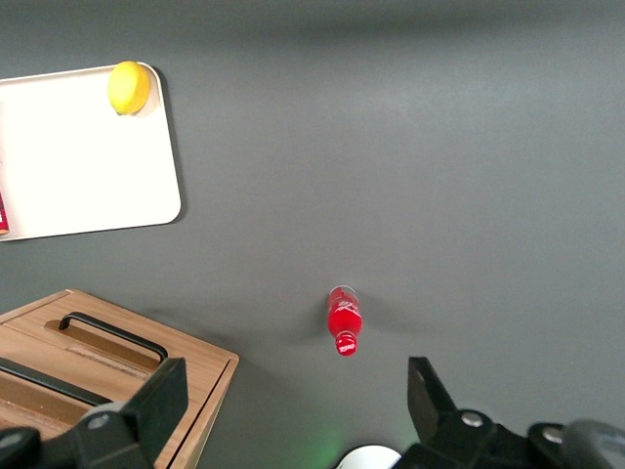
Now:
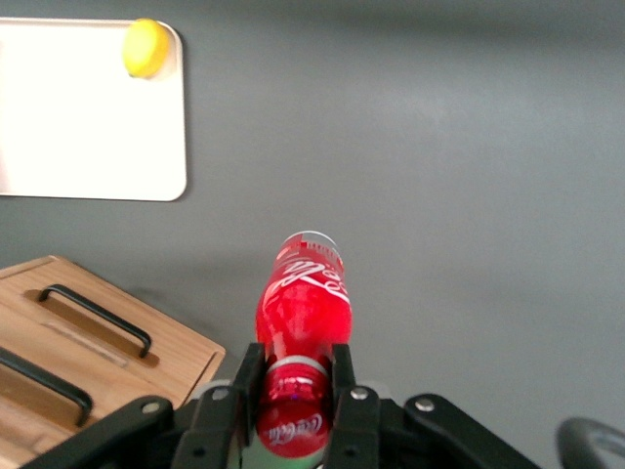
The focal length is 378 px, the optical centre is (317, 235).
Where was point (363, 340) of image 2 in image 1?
[368, 329]
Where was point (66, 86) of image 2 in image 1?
[63, 132]
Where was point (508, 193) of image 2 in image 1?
[482, 171]
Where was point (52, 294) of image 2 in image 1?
[72, 322]
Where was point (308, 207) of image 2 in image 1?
[297, 210]
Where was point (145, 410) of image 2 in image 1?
on the gripper
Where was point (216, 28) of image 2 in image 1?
[190, 60]
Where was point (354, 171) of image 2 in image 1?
[335, 171]
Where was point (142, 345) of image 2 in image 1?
[159, 358]
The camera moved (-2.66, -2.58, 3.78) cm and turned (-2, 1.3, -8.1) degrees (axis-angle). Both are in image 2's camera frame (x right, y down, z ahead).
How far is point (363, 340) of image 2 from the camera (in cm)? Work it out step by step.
Match in image 1: (368, 329)
Lens distortion: small
Without the rotation = (368, 329) rotated by (2, -1.3, 8.1) degrees = (346, 320)
Disparity in y = 320 − 340 = -20 px
Pixels from centre = 320 − 235 = 85 px
Depth = (focal length × move down − pixels from centre × move ahead) / disparity = (378 × (-2.58) − 85 × 3.78) / (-20) = (-975.24 − 321.3) / (-20) = -1296.54 / (-20) = 64.8 cm
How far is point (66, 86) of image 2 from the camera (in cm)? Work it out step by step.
Match in image 1: (63, 132)
Lens distortion: small
Without the rotation = (63, 132) rotated by (2, -1.3, 8.1) degrees = (66, 79)
Disparity in y = 79 − 86 = -7 px, too small to triangulate
Depth ≈ 58.4 cm
